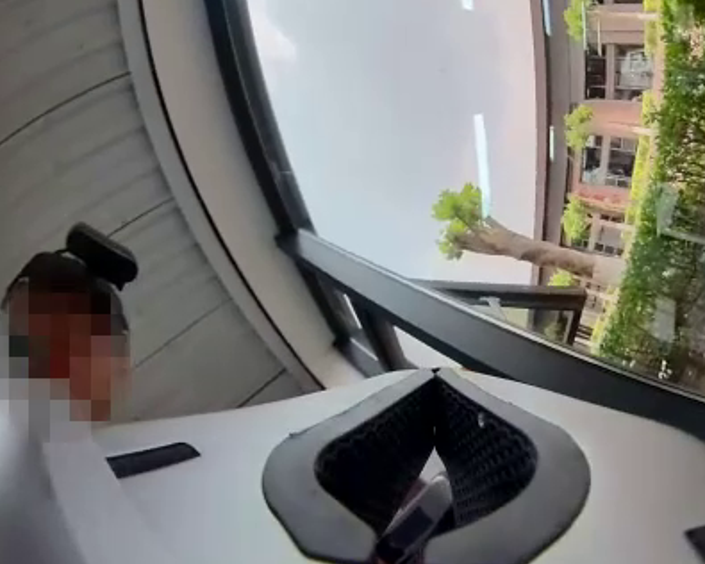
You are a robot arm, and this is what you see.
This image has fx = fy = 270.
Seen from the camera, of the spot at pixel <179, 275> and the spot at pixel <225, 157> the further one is the spot at pixel <179, 275>.
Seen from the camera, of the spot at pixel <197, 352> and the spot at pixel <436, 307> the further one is the spot at pixel <197, 352>.
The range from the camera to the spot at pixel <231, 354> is 1.88 meters.
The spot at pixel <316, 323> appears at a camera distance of 1.83 meters.
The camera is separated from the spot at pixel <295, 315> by 1.71 meters.
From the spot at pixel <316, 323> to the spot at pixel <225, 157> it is 1.12 meters.
